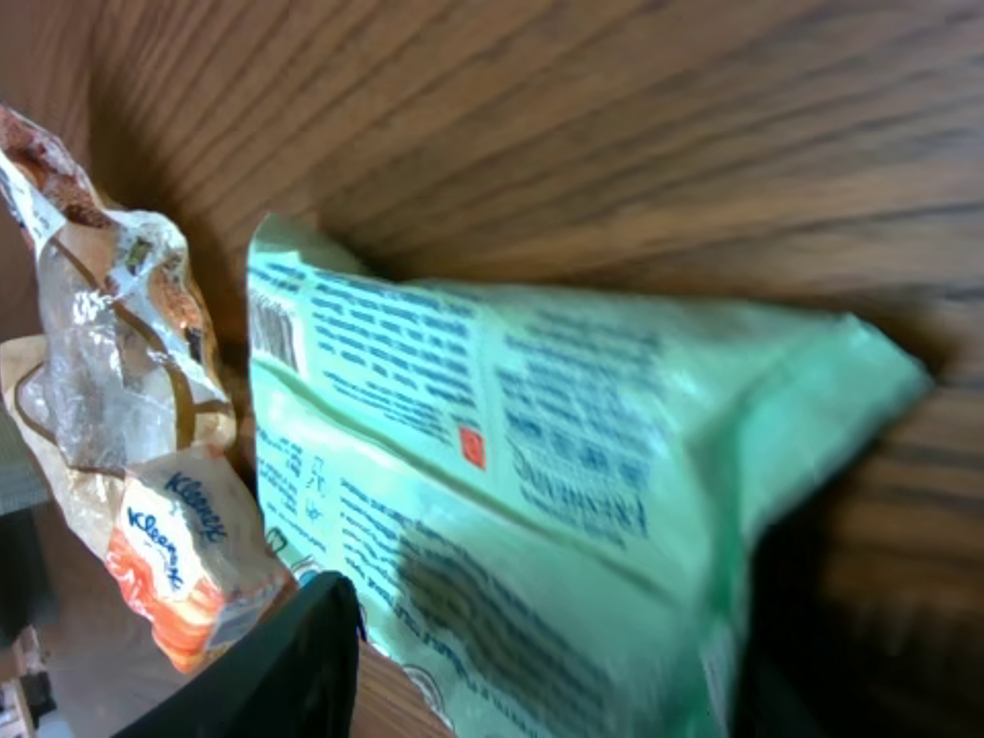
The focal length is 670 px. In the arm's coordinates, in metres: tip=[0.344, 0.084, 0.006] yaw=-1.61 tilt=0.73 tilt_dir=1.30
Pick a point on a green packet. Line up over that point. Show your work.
Green packet: at (540, 447)
Where the gripper would land: (544, 610)
Error right in the picture ~ 0.003 m
Error up in the picture ~ 0.027 m
Picture right, in the arm's axes = (cos(yaw), sin(yaw)) = (cos(-1.61), sin(-1.61)) = (-0.039, -0.999)
Picture up, in the arm's axes = (-sin(yaw), cos(yaw)) = (0.999, -0.039)
Move = error right * picture right + error up * picture up = 0.003 * (-0.039, -0.999) + 0.027 * (0.999, -0.039) = (0.027, -0.004) m
Goal = tip + move = (0.344, 0.084) + (0.027, -0.004) = (0.371, 0.080) m
Distance to move = sqrt(0.027**2 + (-0.004)**2) = 0.027 m
Already lined up (within 0.02 m)? 0.027 >= 0.02, so no
